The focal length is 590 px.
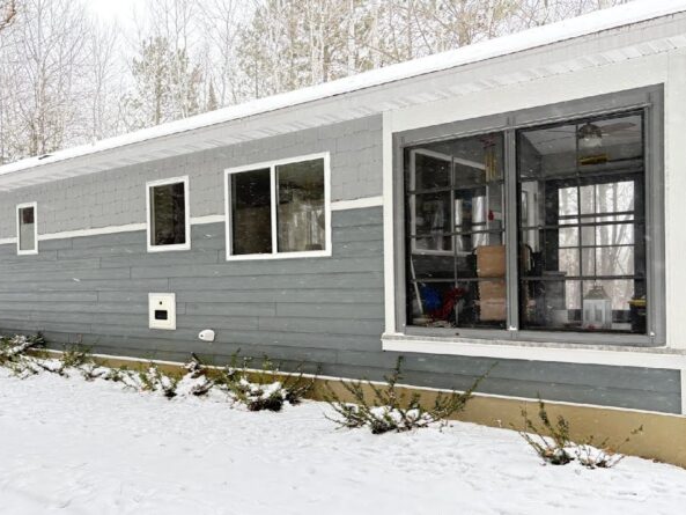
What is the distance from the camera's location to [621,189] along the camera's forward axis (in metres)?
7.76

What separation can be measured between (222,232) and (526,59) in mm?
3574

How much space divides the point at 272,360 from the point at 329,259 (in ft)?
4.05

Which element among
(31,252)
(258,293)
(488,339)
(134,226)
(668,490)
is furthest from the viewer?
(31,252)

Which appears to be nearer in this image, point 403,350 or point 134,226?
point 403,350

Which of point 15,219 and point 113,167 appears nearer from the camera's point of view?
point 113,167

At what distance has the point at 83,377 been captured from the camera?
710 cm

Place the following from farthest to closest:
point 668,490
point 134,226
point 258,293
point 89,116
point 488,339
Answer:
point 89,116 → point 134,226 → point 258,293 → point 488,339 → point 668,490

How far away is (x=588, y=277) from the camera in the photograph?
150 inches

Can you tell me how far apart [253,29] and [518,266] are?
14.8m

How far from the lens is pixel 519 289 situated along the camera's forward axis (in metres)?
4.23

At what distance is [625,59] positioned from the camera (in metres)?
3.81

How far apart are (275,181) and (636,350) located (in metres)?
3.52

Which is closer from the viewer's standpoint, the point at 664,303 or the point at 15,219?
the point at 664,303

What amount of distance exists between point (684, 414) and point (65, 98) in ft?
64.5

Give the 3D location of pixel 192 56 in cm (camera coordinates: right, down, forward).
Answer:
(-476, -637, 1881)

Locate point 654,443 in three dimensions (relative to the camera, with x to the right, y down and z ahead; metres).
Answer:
(1.97, 1.18, 3.77)

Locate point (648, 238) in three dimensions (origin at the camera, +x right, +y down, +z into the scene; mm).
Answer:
(1934, -117, 3777)

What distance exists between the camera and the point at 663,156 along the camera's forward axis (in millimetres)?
3699

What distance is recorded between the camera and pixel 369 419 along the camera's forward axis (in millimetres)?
4481

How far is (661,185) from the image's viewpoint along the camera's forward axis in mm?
3715

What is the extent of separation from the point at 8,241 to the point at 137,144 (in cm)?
381

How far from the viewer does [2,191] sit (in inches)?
355
